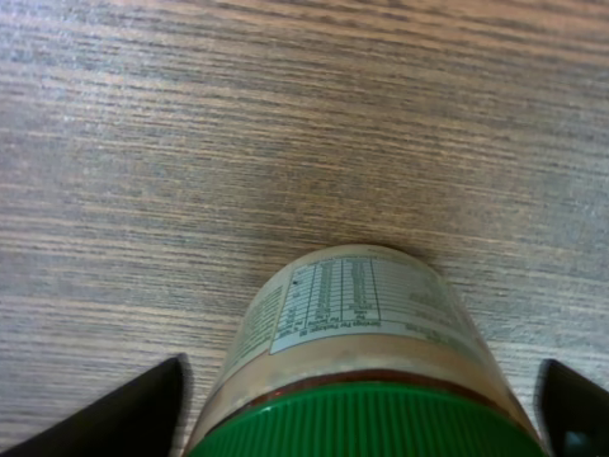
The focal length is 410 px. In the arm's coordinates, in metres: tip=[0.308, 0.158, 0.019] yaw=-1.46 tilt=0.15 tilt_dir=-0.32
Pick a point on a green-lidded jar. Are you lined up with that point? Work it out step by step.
Green-lidded jar: at (362, 373)
Going straight down, the gripper lands at: (355, 313)
Gap right in the picture ≈ -0.002 m
Gap up in the picture ≈ 0.018 m, after correcting for the viewing angle (in raw pixels, the point is below the landing spot)
Picture right, in the arm's axes = (cos(yaw), sin(yaw)) = (cos(-1.46), sin(-1.46)) = (0.111, -0.994)
Picture up, in the arm's axes = (-sin(yaw), cos(yaw)) = (0.994, 0.111)
Move = gap right × picture right + gap up × picture up = -0.002 × (0.111, -0.994) + 0.018 × (0.994, 0.111) = (0.018, 0.004) m
Target = tip + move = (0.308, 0.158) + (0.018, 0.004) = (0.326, 0.162) m
Length of the move = √(0.018² + 0.004²) = 0.018 m
Lined up (within 0.02 m)? 0.018 < 0.02, so yes
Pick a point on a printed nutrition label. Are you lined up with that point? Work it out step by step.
Printed nutrition label: at (357, 296)
Going straight down, the gripper lands at: (355, 313)
Gap right in the picture ≈ -0.002 m
Gap up in the picture ≈ 0.020 m
Picture right, in the arm's axes = (cos(yaw), sin(yaw)) = (cos(-1.46), sin(-1.46)) = (0.111, -0.994)
Picture up, in the arm's axes = (-sin(yaw), cos(yaw)) = (0.994, 0.111)
Move = gap right × picture right + gap up × picture up = -0.002 × (0.111, -0.994) + 0.020 × (0.994, 0.111) = (0.020, 0.004) m
Target = tip + move = (0.308, 0.158) + (0.020, 0.004) = (0.328, 0.162) m
Length of the move = √(0.020² + 0.004²) = 0.02040 m
Lined up (within 0.02 m)? 0.02040 ≥ 0.02, so no
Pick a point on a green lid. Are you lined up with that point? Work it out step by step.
Green lid: at (354, 418)
Going straight down, the gripper lands at: (355, 313)
Gap right in the picture ≈ -0.003 m
Gap up in the picture ≈ 0.016 m, after correcting for the viewing angle (in raw pixels, the point is below the landing spot)
Picture right, in the arm's axes = (cos(yaw), sin(yaw)) = (cos(-1.46), sin(-1.46)) = (0.111, -0.994)
Picture up, in the arm's axes = (-sin(yaw), cos(yaw)) = (0.994, 0.111)
Move = gap right × picture right + gap up × picture up = -0.003 × (0.111, -0.994) + 0.016 × (0.994, 0.111) = (0.016, 0.005) m
Target = tip + move = (0.308, 0.158) + (0.016, 0.005) = (0.324, 0.163) m
Length of the move = √(0.016² + 0.005²) = 0.017 m
Lined up (within 0.02 m)? 0.017 < 0.02, so yes
